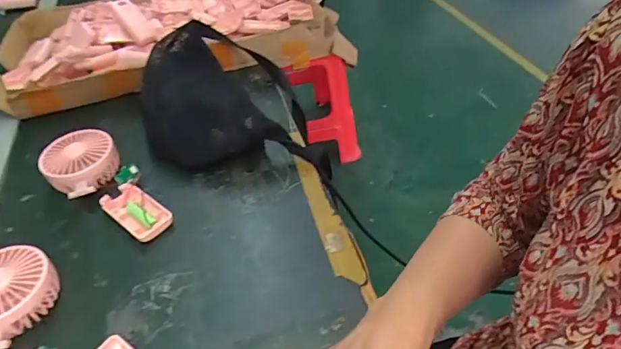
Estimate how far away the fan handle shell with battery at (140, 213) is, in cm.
51.0
